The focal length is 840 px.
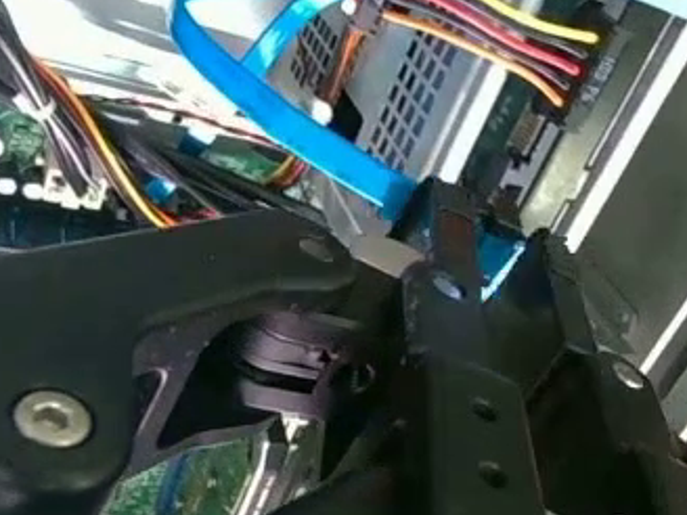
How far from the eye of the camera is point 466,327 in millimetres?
109

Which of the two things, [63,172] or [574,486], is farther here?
[63,172]

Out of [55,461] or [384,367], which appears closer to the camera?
[55,461]

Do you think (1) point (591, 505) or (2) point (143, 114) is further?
(2) point (143, 114)

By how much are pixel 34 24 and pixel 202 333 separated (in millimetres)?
238

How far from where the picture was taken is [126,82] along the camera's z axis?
0.316 m

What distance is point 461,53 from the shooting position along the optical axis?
0.200 metres

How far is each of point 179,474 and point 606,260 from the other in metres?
0.237

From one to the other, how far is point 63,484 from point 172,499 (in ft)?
1.188

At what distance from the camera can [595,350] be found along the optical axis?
126 millimetres

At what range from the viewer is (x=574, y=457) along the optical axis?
0.356 feet

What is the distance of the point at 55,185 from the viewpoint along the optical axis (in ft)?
0.949

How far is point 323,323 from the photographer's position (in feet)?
0.359

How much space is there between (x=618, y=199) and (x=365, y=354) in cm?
19.1

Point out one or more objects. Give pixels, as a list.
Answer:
- blue cable (267, 34)

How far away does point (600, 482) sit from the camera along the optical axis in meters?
0.100

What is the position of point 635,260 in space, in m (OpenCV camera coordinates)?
(0.093, 0.001, 0.257)

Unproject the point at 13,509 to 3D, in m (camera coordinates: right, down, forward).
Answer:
(-0.025, 0.019, 0.064)
